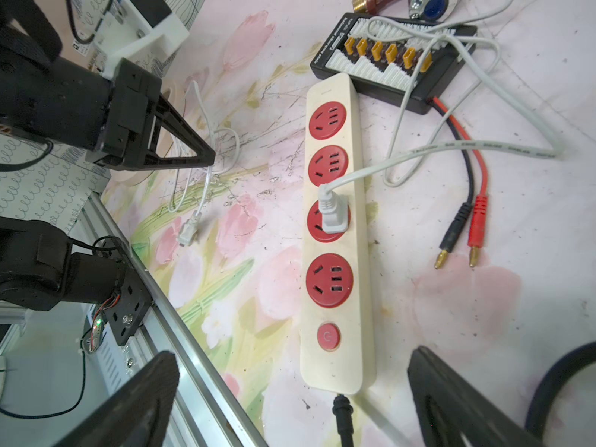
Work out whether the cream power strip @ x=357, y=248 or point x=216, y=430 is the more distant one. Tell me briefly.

That would be point x=216, y=430.

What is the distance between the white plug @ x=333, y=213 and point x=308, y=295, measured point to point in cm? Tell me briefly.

Close to 6.2 centimeters.

